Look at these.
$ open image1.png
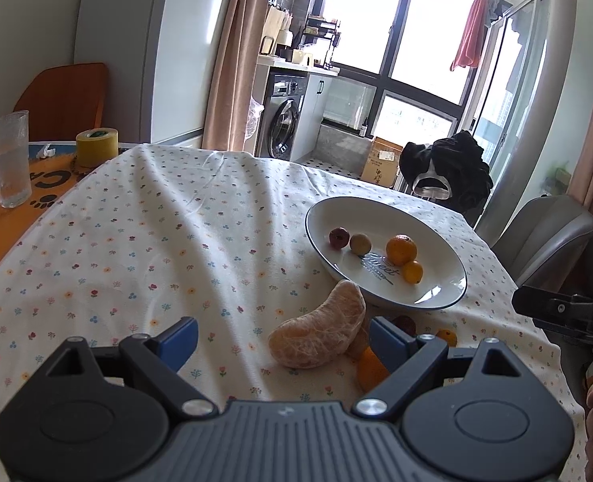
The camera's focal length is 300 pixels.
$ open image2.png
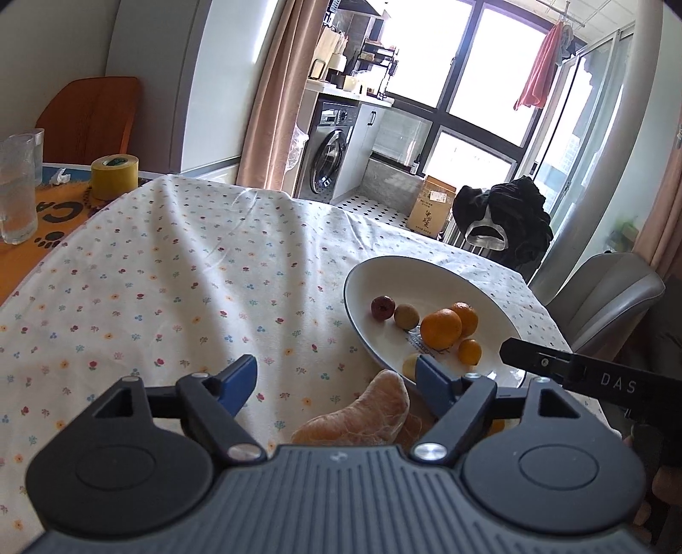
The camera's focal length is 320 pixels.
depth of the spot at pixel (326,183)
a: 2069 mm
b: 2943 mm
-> a
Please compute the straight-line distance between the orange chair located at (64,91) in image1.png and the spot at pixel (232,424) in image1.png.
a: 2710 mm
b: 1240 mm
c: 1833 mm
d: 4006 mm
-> b
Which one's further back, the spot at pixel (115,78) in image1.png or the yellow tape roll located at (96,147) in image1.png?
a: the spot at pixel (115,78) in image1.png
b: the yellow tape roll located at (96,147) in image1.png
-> a
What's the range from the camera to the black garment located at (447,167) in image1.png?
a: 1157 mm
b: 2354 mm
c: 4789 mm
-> a
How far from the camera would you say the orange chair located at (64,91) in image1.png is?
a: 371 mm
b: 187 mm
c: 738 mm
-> c
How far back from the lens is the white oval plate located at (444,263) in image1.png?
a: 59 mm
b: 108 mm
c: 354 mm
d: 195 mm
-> c
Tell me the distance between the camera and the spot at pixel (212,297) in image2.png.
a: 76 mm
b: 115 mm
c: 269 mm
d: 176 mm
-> c
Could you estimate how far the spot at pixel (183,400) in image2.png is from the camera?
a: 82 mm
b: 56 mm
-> a
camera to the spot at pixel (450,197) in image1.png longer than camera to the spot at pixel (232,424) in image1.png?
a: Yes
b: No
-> a
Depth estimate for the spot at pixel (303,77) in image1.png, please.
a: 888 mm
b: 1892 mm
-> b
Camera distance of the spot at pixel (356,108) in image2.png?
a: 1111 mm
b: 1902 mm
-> b
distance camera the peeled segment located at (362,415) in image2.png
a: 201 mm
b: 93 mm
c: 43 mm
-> a
